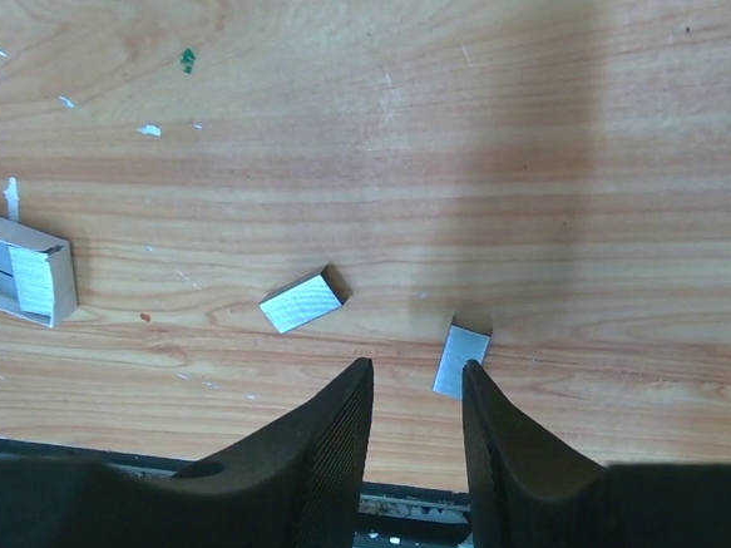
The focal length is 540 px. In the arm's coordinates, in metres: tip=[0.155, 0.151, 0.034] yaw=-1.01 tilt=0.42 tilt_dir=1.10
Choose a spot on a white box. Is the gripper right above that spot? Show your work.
White box: at (9, 272)
Going straight down, the gripper lands at: (434, 327)
Error right in the image ≈ -0.148 m
Error up in the image ≈ 0.007 m
Image right, in the arm's axes = (cos(yaw), sin(yaw)) = (cos(-1.01), sin(-1.01)) = (0.532, -0.847)
Image up, in the arm's axes = (-sin(yaw), cos(yaw)) = (0.847, 0.532)
Move = error right * image right + error up * image up = -0.148 * (0.532, -0.847) + 0.007 * (0.847, 0.532) = (-0.073, 0.129) m
New position = tip + move = (0.155, 0.151) + (-0.073, 0.129) = (0.082, 0.280) m
Length of the move = sqrt((-0.073)^2 + 0.129^2) = 0.148 m
Lined up (within 0.02 m)? 0.148 >= 0.02, so no
